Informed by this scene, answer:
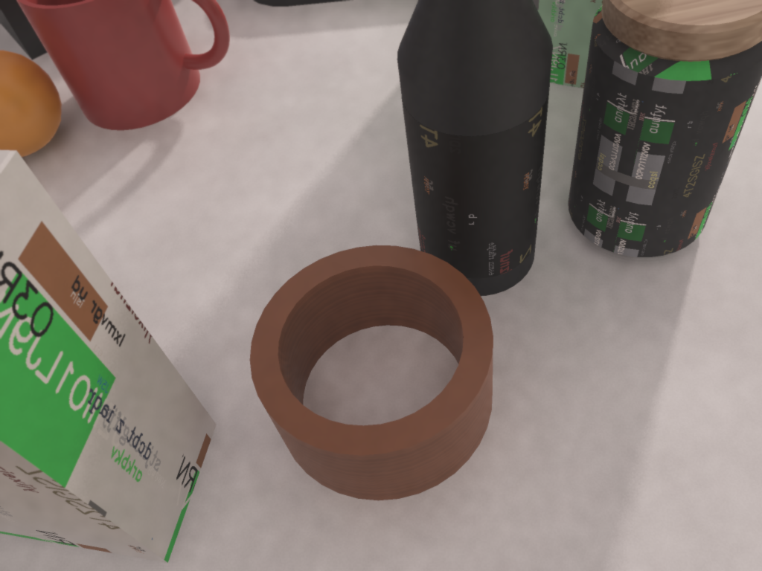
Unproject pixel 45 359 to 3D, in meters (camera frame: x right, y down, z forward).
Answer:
(-0.098, 0.022, 0.200)

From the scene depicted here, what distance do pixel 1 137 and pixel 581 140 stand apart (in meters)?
0.341

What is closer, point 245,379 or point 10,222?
point 10,222

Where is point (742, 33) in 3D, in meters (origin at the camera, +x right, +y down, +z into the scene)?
(0.128, -0.089, 0.243)

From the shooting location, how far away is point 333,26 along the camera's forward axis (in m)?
0.502

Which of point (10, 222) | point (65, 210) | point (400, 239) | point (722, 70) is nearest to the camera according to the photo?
point (10, 222)

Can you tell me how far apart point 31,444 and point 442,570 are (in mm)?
158

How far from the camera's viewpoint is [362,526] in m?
0.282

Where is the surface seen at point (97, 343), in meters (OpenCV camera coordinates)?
(-0.093, 0.019, 0.224)

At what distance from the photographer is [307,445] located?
0.843 feet

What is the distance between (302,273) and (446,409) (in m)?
0.092

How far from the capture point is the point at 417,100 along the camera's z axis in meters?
0.260

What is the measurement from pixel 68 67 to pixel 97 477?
295 millimetres

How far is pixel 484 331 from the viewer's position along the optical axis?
27.4cm

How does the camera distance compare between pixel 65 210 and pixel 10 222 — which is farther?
pixel 65 210

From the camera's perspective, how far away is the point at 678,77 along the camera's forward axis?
25.5 centimetres

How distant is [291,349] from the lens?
0.987ft

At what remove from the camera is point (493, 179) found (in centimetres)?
27.8

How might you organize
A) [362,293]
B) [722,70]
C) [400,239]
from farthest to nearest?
[400,239]
[362,293]
[722,70]

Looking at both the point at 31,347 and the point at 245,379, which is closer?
the point at 31,347

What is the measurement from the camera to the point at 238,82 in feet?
1.558

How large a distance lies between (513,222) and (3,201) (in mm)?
201

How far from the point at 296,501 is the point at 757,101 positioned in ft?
1.125
